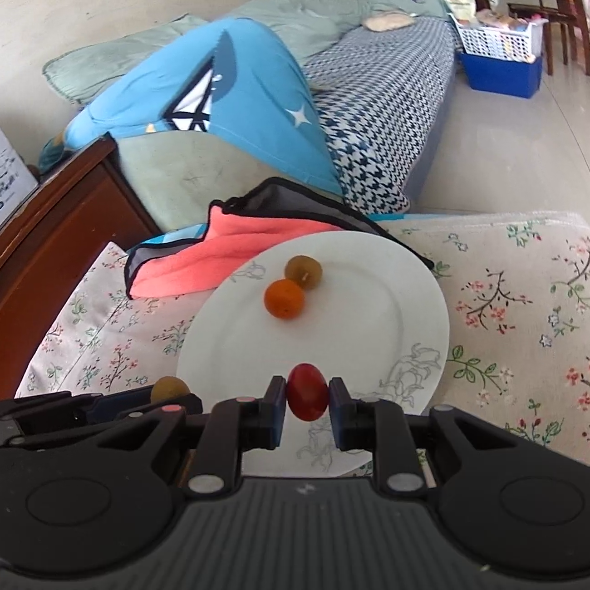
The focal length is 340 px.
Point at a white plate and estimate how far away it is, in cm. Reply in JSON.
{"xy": [371, 326], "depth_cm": 22.7}
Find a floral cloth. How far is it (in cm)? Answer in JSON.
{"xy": [540, 359], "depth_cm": 17.4}
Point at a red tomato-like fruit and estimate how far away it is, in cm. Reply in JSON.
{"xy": [308, 394], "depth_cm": 13.3}
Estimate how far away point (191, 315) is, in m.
0.321
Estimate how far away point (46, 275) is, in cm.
35.0
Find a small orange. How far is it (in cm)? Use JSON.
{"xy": [282, 296], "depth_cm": 24.4}
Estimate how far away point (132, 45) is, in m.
0.605
